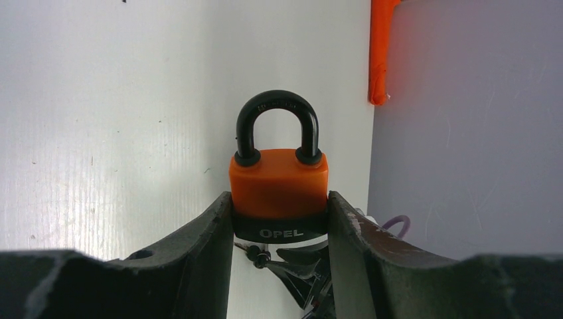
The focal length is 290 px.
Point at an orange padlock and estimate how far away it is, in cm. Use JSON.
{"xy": [278, 177], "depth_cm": 11.8}
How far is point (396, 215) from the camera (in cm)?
80.0
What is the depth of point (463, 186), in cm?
69.5
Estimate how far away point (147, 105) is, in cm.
28.1
